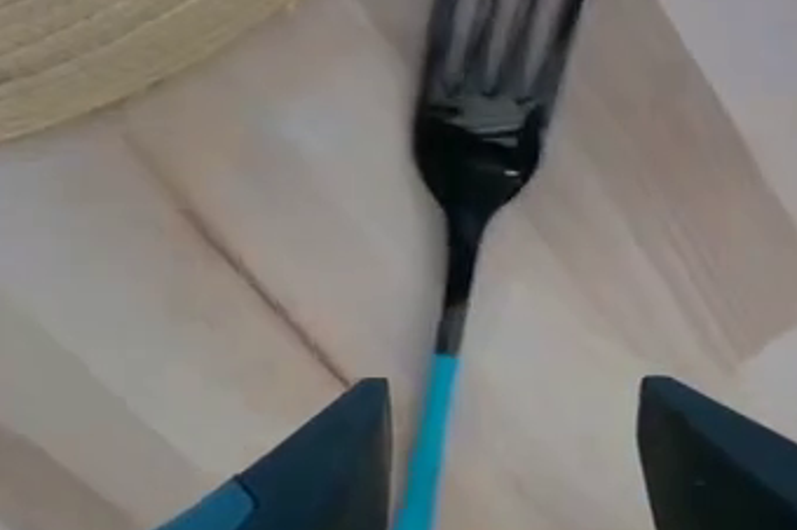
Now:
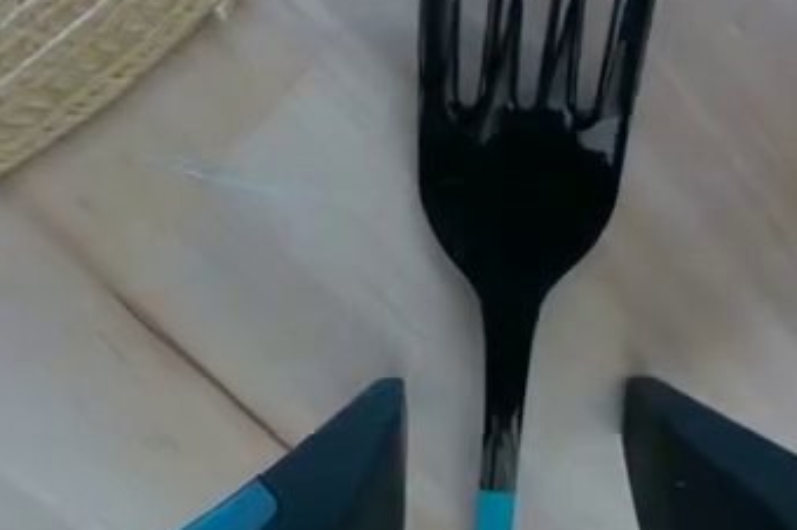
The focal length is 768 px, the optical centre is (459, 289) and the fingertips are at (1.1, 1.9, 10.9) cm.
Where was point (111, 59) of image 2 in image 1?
[207, 31]
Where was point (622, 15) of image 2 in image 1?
[553, 38]
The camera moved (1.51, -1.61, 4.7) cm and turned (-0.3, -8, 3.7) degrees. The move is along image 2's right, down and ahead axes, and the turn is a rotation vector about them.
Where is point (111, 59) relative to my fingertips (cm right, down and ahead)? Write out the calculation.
In image 1: (207, 31)
Lens distortion: small
Without the rotation = (207, 31) rotated by (0.3, 8, -3.7) degrees = (305, 49)
Disparity in x = 305 - 111 = 194 px
Pixels from centre = 305 - 459 = -154 px
Depth = (focal length * move right - pixels from centre * move ahead) / disparity = (768 * 1.51 - (-154) * 4.7) / 194 = (1159.68 - (-723.8)) / 194 = 1883.48 / 194 = 9.7 cm
Right of the camera = (x - centre x) * depth / focal length = (111 - 459) * 9.7 / 768 = -4.4 cm
Down from the camera = (y - centre y) * depth / focal length = (59 - 289) * 9.7 / 768 = -2.9 cm
From the fingertips = (right, down, depth) - fingertips = (-4.4, -2.9, 9.7) - (1.1, 1.9, 10.9) = (-5.5, -4.8, -1.2) cm
If I closed now, would that point be between the fingertips? no
